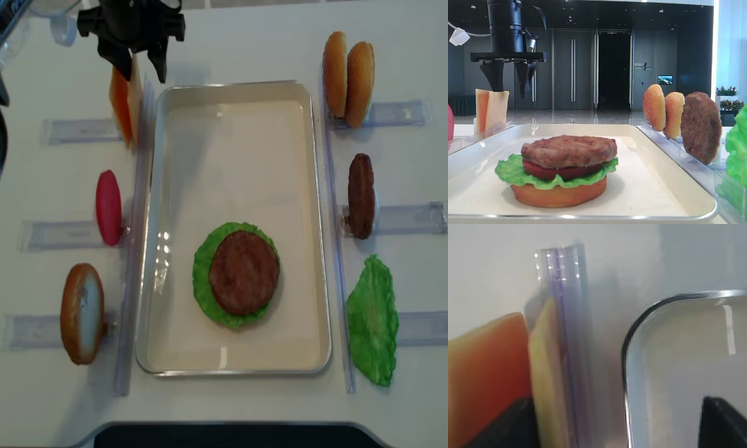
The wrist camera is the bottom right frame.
Prompt: Could you work out how far sideways the hand needs to shift to line up with the cheese @ (485, 380)?
A. right: 4.1 centimeters
B. left: 4.1 centimeters
Response: B.

Prompt: Compute the distance along the gripper's forward axis from the finger tips to the cheese @ (485, 380).
Response: 0.9 centimeters

